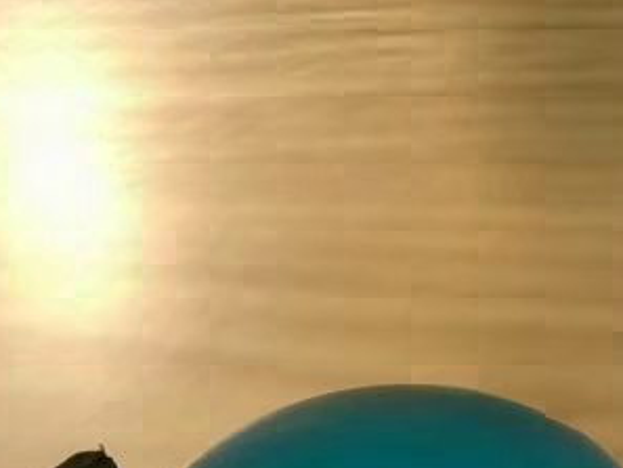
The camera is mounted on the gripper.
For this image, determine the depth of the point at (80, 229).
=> approx. 196 millimeters
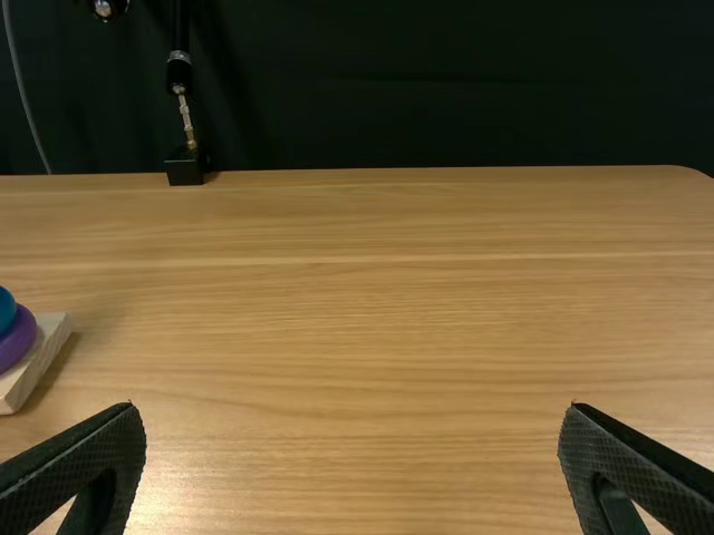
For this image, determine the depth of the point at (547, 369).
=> approx. 300 millimeters
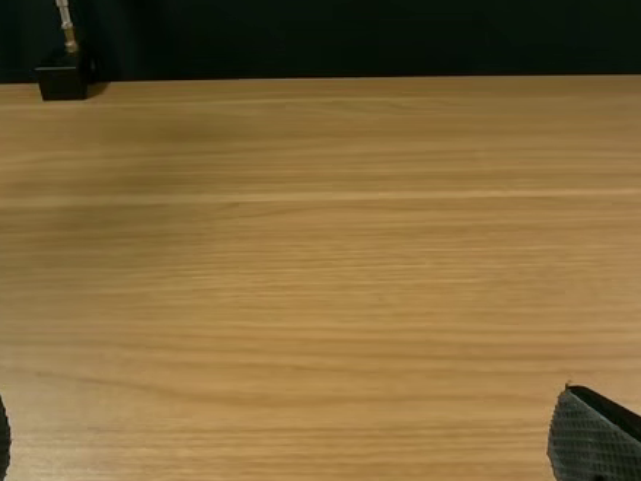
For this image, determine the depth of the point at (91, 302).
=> approx. 324 millimeters
